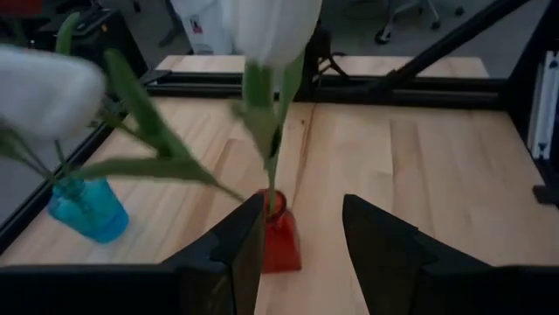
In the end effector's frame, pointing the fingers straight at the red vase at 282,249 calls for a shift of 0.9 cm to the left and 13.1 cm down.
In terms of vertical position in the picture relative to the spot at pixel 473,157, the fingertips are further down.
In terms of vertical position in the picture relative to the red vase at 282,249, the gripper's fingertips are further up.
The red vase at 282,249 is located 19.7 cm from the end effector's fingertips.
